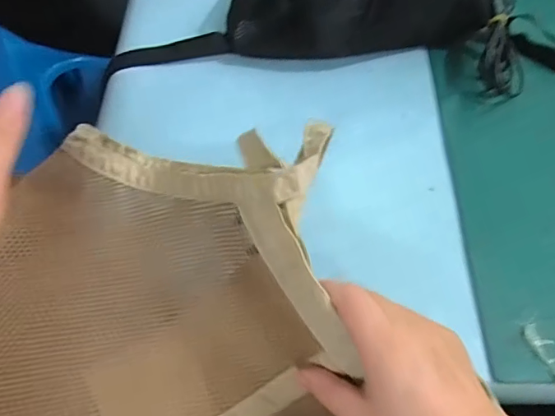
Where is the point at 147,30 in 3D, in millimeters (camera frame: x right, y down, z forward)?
(-135, -187, 514)

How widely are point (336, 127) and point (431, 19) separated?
155 mm

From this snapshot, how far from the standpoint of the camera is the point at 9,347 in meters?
0.337

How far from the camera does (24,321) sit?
346 millimetres

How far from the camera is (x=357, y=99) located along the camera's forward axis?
48.1cm

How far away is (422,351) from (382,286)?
0.440 feet

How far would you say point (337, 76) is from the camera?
0.485 m

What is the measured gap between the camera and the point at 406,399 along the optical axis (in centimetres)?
24.5

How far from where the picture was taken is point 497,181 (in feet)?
1.423

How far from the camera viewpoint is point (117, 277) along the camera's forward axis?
0.370 metres

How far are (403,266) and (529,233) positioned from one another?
0.119 meters

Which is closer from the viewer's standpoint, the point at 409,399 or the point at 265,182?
the point at 409,399

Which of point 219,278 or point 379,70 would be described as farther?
point 379,70

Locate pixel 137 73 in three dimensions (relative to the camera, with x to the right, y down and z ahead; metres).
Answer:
(-0.137, -0.133, 0.483)

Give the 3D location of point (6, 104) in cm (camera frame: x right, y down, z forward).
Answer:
(-14.6, -5.7, 27.0)

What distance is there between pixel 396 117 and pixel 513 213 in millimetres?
146

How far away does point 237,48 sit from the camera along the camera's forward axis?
0.492m

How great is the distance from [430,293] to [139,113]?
33.0 centimetres

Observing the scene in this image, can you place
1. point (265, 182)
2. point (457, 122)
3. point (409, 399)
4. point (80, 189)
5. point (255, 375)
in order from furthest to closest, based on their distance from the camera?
point (457, 122) > point (80, 189) > point (255, 375) > point (265, 182) > point (409, 399)

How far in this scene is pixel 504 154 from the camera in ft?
1.475

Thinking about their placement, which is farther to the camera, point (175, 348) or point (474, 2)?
point (474, 2)

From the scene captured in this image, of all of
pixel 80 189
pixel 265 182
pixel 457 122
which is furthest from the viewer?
pixel 457 122

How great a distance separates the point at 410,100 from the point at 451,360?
0.966 ft
